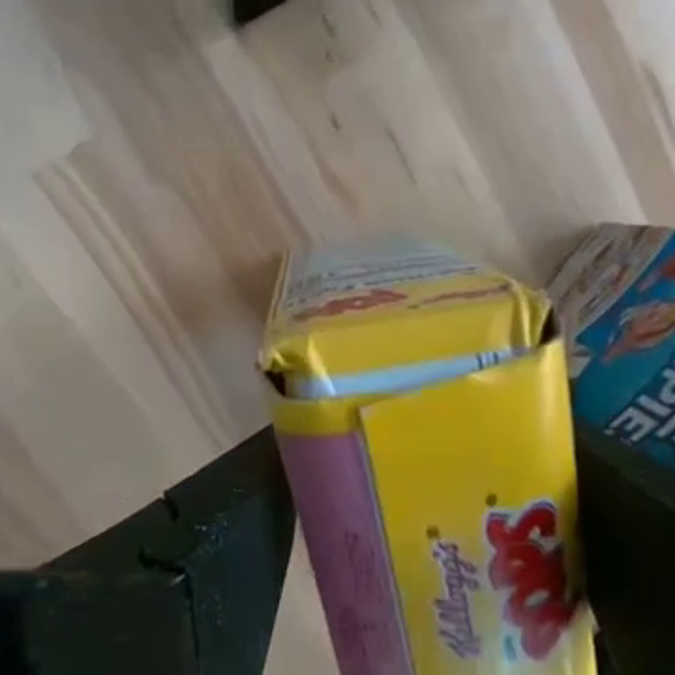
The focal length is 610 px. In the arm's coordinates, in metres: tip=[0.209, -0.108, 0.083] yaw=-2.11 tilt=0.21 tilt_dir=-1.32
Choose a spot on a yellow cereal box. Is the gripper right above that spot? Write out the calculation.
Yellow cereal box: pixel (413, 359)
Spot straight below the gripper: (431, 441)
Error right in the picture ≈ -0.009 m
Error up in the picture ≈ 0.023 m
Picture right, in the arm's axes = (cos(yaw), sin(yaw)) = (cos(-2.11), sin(-2.11)) = (-0.513, -0.858)
Picture up, in the arm's axes = (-sin(yaw), cos(yaw)) = (0.858, -0.513)
Move = error right × picture right + error up × picture up = -0.009 × (-0.513, -0.858) + 0.023 × (0.858, -0.513) = (0.024, -0.004) m
Target = tip + move = (0.209, -0.108) + (0.024, -0.004) = (0.233, -0.112) m
Distance to move = √(0.024² + (-0.004)²) = 0.024 m
Lined up (within 0.02 m)? 0.024 ≥ 0.02, so no
